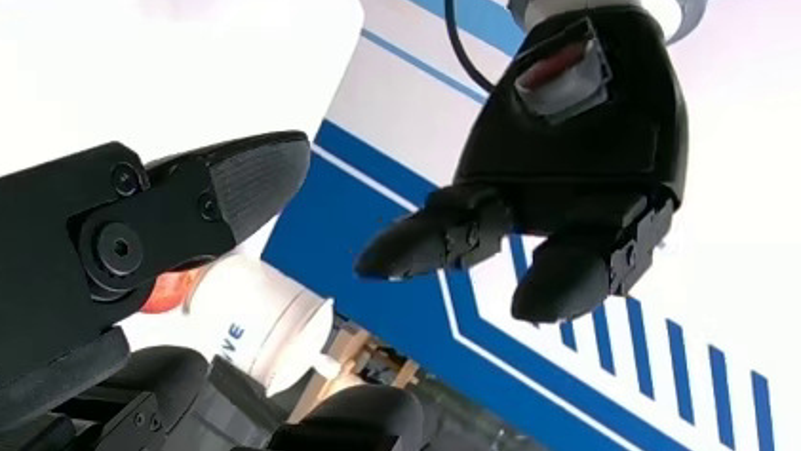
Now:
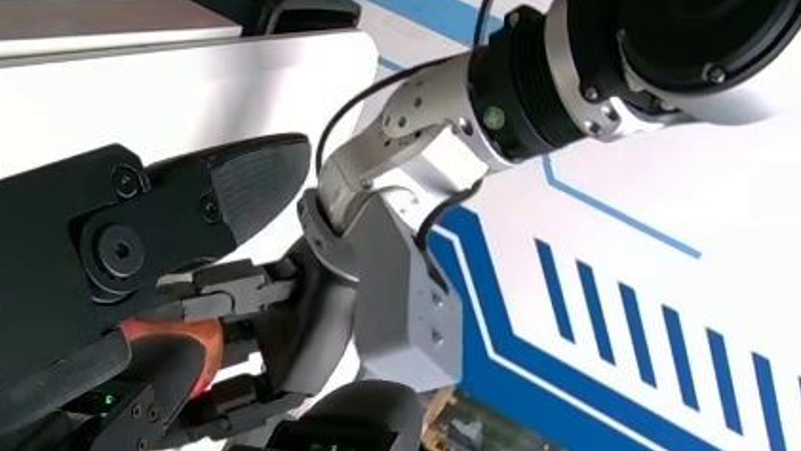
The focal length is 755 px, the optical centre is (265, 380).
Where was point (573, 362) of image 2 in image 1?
[537, 347]
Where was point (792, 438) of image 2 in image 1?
[740, 430]
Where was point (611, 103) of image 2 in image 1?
moved
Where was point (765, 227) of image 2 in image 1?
[730, 221]
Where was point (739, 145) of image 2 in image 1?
[710, 138]
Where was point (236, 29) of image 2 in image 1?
out of view
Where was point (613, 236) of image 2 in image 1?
hidden
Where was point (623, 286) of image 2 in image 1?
hidden
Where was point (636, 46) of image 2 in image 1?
moved
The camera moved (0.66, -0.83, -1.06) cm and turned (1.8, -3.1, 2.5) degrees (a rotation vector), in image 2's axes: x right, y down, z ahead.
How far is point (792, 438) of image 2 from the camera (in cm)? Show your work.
In image 1: (740, 430)
Lens distortion: too large to triangulate
Depth by eye ≈ 100.2 cm
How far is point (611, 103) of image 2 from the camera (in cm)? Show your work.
In image 1: it moved, so can't triangulate
Depth by eye ≈ 35.2 cm
